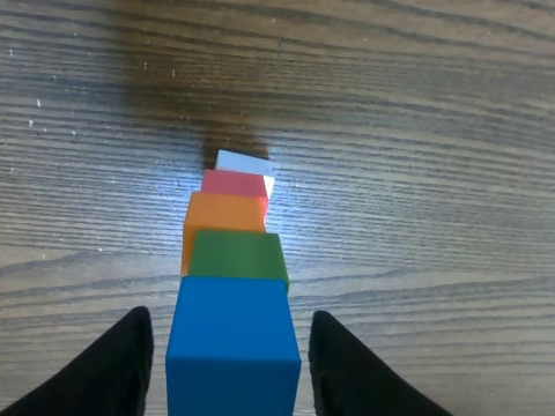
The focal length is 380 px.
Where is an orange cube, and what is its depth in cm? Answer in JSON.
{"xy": [220, 212], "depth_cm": 12.3}
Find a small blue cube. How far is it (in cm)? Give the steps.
Pixel: (232, 363)
Edges: (169, 346), (296, 346)
Size in the image = 296 - 169 = 127 px
Real size: about 2.5 cm
Depth = focal length * real size / size in the image = 380 * 2.5 / 127 = 7.5 cm
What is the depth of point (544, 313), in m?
0.227
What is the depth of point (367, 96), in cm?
17.5
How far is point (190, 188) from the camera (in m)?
0.193
